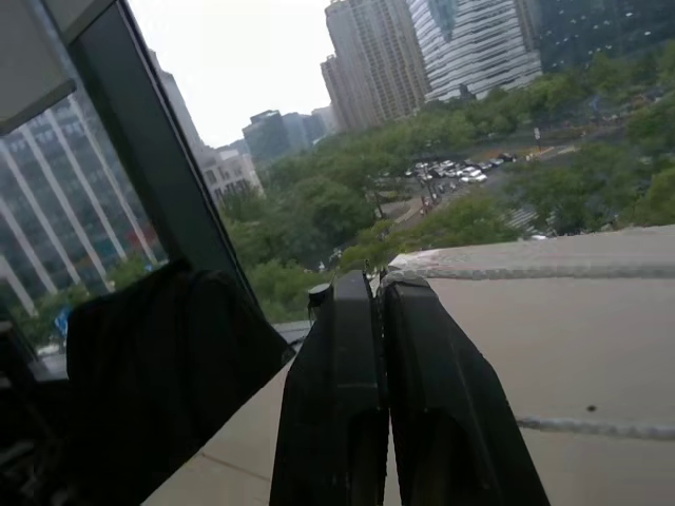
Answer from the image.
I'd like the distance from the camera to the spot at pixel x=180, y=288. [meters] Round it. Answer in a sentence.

The estimated depth of the spot at pixel x=180, y=288 from the camera is 0.83 meters.

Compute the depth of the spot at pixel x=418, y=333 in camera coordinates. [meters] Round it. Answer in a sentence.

The spot at pixel x=418, y=333 is at a depth of 0.07 meters.

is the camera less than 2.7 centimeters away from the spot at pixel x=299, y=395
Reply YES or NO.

NO

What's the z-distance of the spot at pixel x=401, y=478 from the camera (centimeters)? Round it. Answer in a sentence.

The distance between the lens and the spot at pixel x=401, y=478 is 7 centimeters.

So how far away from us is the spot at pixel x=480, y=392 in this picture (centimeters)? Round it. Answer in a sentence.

In camera coordinates, the spot at pixel x=480, y=392 has a depth of 6 centimeters.

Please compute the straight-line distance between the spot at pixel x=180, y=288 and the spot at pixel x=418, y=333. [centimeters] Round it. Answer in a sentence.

The actual distance between the spot at pixel x=180, y=288 and the spot at pixel x=418, y=333 is close to 83 centimeters.

